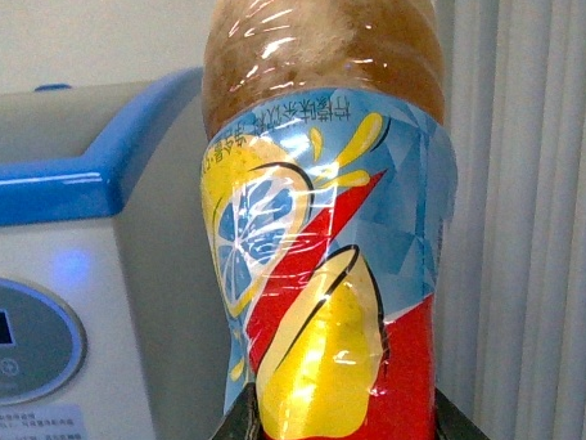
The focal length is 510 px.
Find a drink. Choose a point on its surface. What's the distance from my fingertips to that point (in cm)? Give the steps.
Where the fingertips would meet: at (336, 403), depth ≈ 10.0 cm
Drink: at (328, 171), depth ≈ 8.3 cm
Forward = object depth - fingertip depth = 8.3 - 10.0 = -1.7 cm
Right of the fingertips ≈ -0.3 cm
Down from the fingertips ≈ -4.1 cm
Straight-line distance = √(forward² + right² + down²) = √((-1.7)² + (-0.3)² + (-4.1)²) = 4.4 cm
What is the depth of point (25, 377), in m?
0.277
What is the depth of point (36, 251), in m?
0.254
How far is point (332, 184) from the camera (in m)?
0.083
